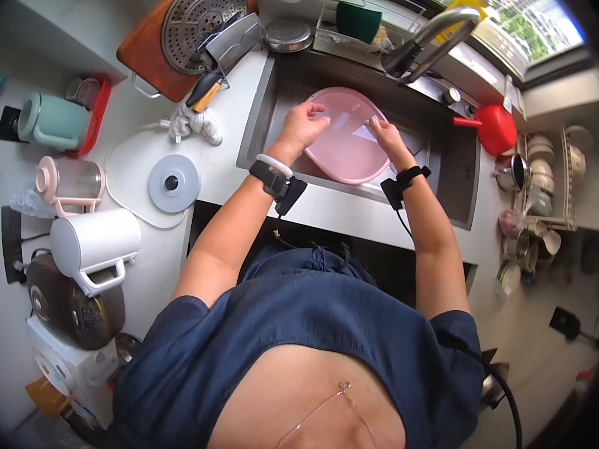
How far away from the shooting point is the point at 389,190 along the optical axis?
0.46m

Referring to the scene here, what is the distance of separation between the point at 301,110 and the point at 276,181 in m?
0.14

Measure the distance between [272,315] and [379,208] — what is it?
427mm

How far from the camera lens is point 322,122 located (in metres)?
0.38

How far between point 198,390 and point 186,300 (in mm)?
111

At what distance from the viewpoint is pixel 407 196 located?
41.0 cm

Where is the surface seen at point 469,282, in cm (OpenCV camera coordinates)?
(63.3, 21.8, 66.1)

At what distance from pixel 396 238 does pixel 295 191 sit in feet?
1.08

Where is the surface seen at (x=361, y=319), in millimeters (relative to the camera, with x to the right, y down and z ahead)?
(70, 105, 233)

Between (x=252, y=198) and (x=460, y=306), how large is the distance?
33.9 cm

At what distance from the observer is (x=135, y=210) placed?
0.51 meters

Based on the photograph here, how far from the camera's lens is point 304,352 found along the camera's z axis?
7.84 inches

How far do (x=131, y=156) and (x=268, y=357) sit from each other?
0.62 m

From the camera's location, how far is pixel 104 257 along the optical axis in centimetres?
52.3

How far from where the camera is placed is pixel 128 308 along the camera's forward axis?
0.52m

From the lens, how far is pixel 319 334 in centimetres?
22.1

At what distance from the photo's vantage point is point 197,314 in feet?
0.68

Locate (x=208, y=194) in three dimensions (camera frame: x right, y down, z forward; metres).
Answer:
(-0.221, -0.074, 0.529)
